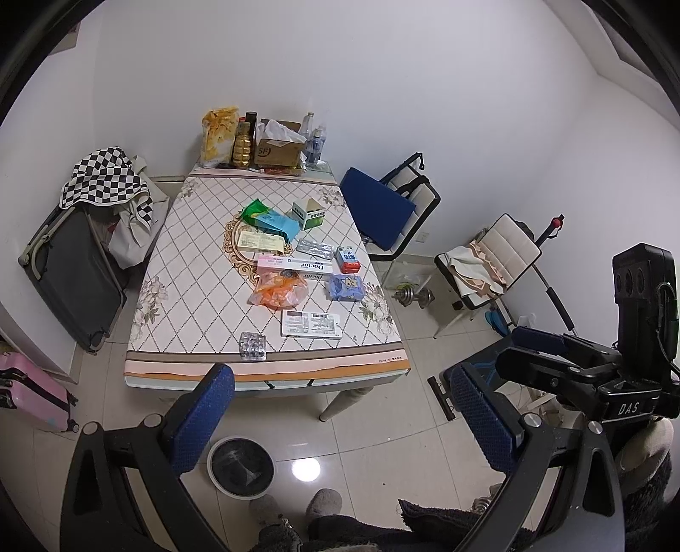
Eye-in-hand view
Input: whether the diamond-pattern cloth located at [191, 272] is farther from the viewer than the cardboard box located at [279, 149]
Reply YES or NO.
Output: NO
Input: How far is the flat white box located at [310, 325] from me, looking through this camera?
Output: approx. 59.5 centimeters
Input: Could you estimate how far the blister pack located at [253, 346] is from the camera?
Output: approx. 51.0 centimeters
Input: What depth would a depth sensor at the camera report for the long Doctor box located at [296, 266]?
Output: approx. 70.0 centimeters
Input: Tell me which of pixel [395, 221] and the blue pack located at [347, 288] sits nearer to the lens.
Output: the blue pack located at [347, 288]
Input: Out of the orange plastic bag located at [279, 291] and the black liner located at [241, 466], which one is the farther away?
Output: the black liner
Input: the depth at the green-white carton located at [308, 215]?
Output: approx. 81.7 centimeters
